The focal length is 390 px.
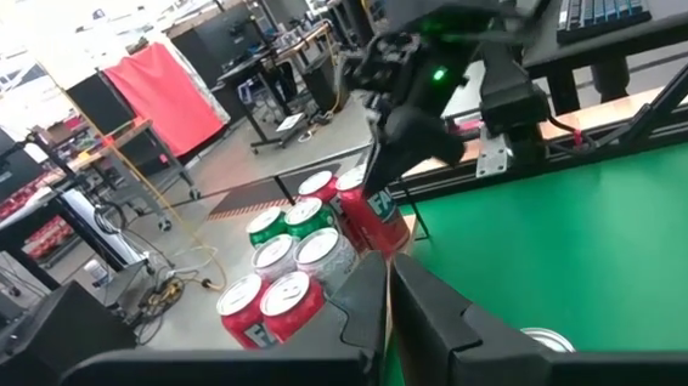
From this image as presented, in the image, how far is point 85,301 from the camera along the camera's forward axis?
2.291 meters

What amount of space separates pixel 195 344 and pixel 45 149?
1.897 meters

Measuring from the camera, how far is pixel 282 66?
4.683 m

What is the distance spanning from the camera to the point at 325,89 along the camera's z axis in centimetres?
441.7

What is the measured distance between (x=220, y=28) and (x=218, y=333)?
125.77 inches

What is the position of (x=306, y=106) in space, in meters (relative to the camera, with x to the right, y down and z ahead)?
(-0.447, -1.051, 4.794)

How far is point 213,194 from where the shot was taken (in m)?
4.154

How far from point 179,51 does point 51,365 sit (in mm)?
4388

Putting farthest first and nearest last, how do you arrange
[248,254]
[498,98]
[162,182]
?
[162,182], [248,254], [498,98]

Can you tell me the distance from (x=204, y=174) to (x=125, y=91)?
1.415 m

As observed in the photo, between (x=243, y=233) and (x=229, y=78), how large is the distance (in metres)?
1.924

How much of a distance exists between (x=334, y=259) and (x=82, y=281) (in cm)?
384.1

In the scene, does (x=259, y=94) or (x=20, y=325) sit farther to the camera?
(x=259, y=94)

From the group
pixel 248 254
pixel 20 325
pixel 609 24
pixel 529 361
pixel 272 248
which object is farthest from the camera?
pixel 248 254

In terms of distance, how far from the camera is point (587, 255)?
1.482 ft

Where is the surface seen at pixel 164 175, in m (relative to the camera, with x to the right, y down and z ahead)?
(-2.112, -0.208, 4.663)

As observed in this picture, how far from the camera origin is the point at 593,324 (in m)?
0.382

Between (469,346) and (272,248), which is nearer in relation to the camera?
(469,346)

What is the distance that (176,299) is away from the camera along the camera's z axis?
2.745 metres

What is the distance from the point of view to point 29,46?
455.3 cm

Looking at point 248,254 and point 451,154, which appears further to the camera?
point 248,254

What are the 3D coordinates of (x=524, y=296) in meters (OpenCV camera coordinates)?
(0.209, 0.120, 0.447)

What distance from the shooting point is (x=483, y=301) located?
18.47 inches
